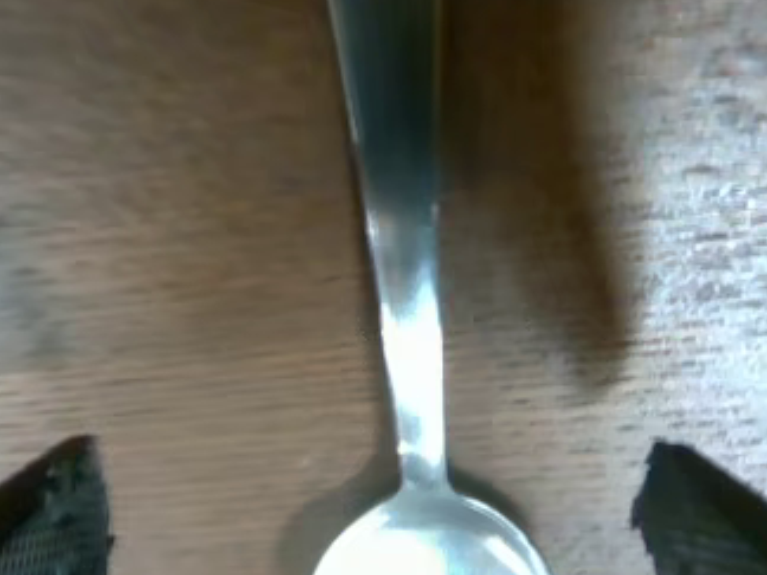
Along the gripper's pointing direction, how far is the fingertip plane from the steel spoon in centimetres? No need to be exact. Digits only.
=> 1
does the gripper's pointing line pass within 4.1 centimetres of the steel spoon
Return a boolean.
=> True
